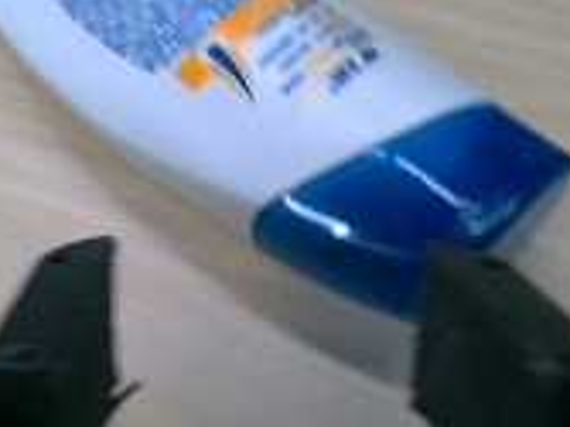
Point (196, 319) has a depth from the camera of 16 cm.
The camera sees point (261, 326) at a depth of 16 cm.
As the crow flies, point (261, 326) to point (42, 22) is 8 cm.
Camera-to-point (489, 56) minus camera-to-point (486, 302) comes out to 11 cm.
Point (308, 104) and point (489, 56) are 8 cm apart.
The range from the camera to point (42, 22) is 17 cm.
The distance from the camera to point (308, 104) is 14 cm.
